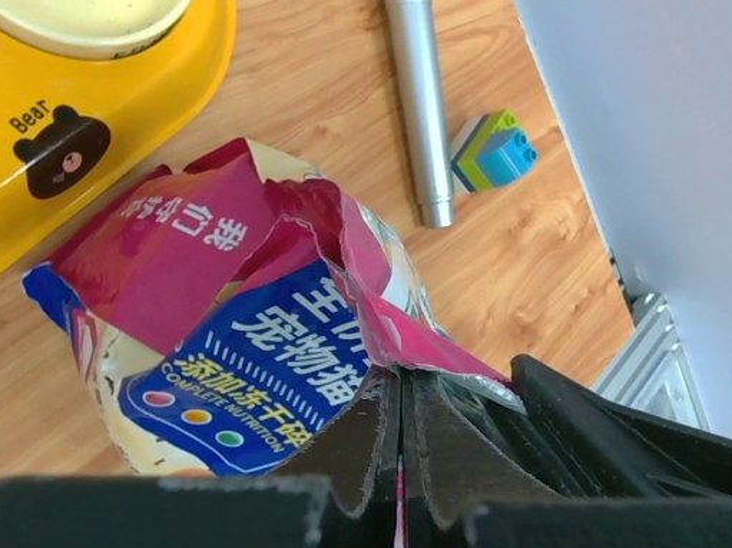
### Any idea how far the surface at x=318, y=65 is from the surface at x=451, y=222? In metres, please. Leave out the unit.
0.158

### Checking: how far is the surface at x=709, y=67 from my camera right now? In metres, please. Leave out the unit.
0.558

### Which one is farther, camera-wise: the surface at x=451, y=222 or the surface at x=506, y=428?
surface at x=451, y=222

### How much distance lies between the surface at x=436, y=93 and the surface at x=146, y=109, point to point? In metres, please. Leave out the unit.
0.224

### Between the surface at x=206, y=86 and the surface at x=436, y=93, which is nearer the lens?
surface at x=206, y=86

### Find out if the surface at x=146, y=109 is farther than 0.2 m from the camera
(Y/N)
Y

